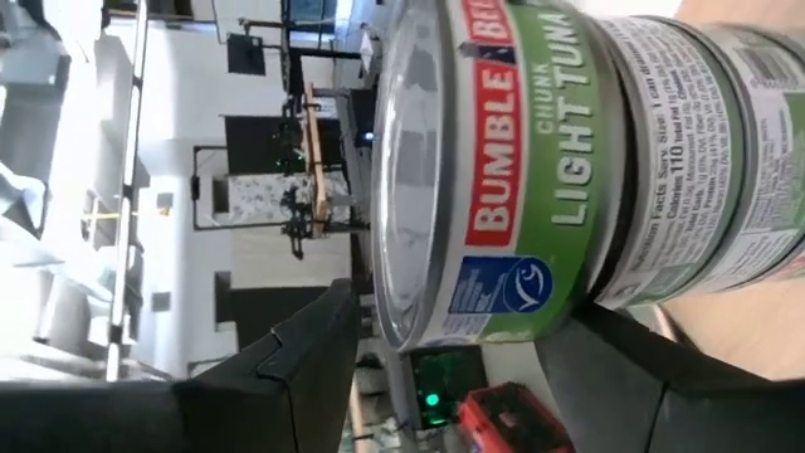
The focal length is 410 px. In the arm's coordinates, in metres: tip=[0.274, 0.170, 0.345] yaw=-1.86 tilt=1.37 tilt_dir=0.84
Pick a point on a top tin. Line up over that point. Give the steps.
Top tin: pixel (503, 189)
Going straight down, the gripper lands at: (444, 301)
Offset right in the image ≈ 0.038 m
Offset up in the image ≈ 0.024 m
Image right, in the arm's axes = (cos(yaw), sin(yaw)) = (cos(-1.86), sin(-1.86)) = (-0.285, -0.958)
Image up, in the arm's axes = (-sin(yaw), cos(yaw)) = (0.958, -0.285)
Move = offset right × image right + offset up × image up = 0.038 × (-0.285, -0.958) + 0.024 × (0.958, -0.285) = (0.012, -0.043) m
New position = tip + move = (0.274, 0.170) + (0.012, -0.043) = (0.286, 0.127) m
Distance to move = √(0.012² + (-0.043)²) = 0.045 m
Lined up to begin with (within 0.02 m)? 0.045 ≥ 0.02, so no
